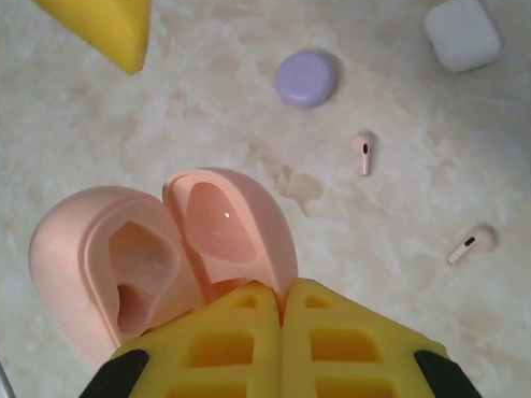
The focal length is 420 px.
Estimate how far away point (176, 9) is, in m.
0.434
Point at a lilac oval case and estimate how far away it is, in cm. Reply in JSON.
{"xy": [305, 77], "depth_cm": 34.2}
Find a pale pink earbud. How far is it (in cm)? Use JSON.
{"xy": [362, 140], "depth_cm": 31.9}
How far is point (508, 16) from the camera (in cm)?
33.4
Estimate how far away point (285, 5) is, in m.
0.398
